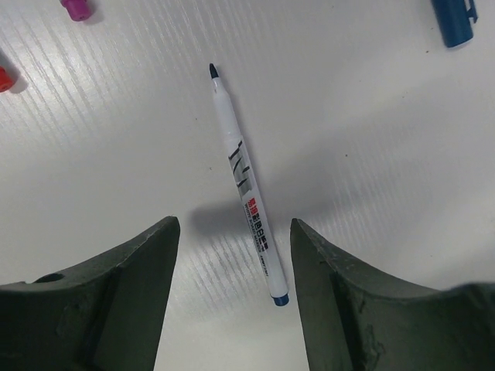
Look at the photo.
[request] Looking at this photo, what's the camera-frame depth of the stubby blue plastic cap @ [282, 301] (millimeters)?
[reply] Estimated at 176 mm.
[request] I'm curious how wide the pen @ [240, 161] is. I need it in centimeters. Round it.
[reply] My estimate is 1 cm.
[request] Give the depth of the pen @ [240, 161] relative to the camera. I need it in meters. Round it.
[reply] I'd say 0.16 m.
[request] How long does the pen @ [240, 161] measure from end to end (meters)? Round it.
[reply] 0.14 m end to end.
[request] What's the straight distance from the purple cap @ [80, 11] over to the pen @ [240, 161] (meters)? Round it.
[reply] Straight line: 0.10 m.
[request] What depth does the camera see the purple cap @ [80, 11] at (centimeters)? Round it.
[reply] I'd say 13 cm.
